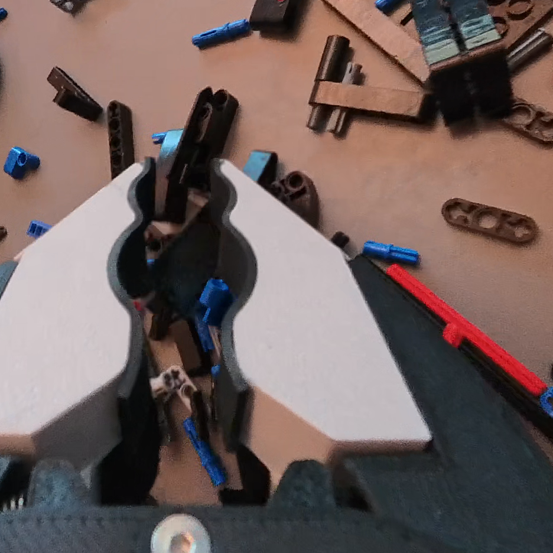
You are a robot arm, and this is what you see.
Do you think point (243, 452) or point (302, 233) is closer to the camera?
point (302, 233)
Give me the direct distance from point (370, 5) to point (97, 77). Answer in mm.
126
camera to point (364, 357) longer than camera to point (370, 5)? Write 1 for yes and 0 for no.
0
